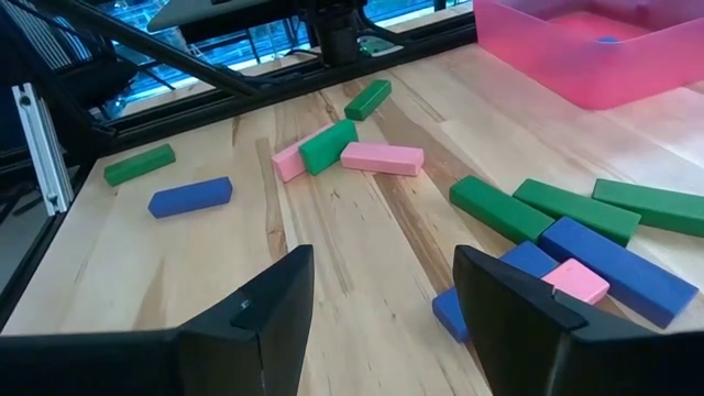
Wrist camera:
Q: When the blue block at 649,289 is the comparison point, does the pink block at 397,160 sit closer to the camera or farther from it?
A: Farther
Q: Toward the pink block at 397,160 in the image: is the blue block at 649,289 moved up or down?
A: Up
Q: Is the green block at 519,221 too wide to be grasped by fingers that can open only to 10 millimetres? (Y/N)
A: Y
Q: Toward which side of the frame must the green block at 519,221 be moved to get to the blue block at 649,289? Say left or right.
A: Right
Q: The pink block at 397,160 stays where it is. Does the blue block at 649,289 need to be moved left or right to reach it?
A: Left
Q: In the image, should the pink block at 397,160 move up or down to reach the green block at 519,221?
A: Down
